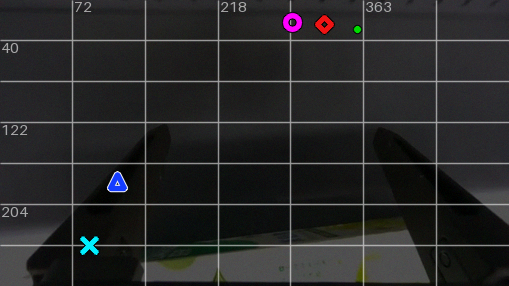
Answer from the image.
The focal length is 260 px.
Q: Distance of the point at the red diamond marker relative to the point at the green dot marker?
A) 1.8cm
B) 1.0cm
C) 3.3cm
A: C
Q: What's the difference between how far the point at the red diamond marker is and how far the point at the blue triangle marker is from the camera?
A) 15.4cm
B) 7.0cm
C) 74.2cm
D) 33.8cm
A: A
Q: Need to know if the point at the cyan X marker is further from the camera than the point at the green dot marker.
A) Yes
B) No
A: B
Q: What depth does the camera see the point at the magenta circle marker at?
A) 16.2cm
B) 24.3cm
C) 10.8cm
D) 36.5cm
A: B
